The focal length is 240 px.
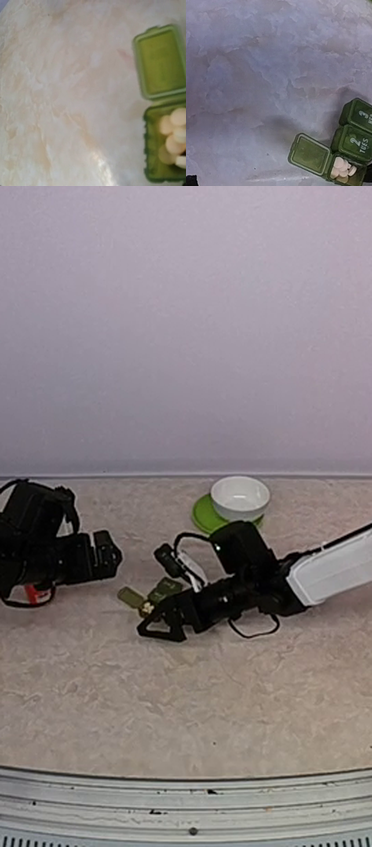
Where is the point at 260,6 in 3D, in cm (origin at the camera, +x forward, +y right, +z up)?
(25.3, -2.2, 9.7)

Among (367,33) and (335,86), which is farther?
(367,33)

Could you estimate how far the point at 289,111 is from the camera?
233 millimetres

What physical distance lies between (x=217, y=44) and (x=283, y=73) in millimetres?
73

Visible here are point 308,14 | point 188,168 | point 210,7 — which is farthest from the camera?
point 308,14

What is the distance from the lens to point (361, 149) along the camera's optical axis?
0.712 ft

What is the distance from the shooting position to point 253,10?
9.80 inches

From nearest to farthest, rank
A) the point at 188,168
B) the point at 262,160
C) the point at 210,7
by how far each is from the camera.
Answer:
1. the point at 188,168
2. the point at 262,160
3. the point at 210,7

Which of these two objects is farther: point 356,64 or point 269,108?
point 356,64

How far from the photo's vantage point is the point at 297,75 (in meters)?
0.24

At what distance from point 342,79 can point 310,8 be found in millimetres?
93

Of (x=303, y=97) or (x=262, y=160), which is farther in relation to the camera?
(x=303, y=97)

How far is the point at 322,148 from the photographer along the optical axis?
0.681 feet

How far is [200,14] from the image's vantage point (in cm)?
23.0

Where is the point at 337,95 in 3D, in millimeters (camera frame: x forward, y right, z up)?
(252, 63, -4)

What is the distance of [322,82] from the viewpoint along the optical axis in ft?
0.82

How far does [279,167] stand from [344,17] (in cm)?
19.7

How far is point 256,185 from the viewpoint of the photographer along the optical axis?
0.676ft

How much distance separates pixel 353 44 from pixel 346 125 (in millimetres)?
110

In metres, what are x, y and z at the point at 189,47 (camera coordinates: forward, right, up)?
(0.219, -0.089, 0.043)

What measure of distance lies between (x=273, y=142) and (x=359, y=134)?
0.08 meters

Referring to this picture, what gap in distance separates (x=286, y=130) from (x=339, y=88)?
0.08 metres

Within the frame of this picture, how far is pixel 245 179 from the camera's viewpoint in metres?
0.20
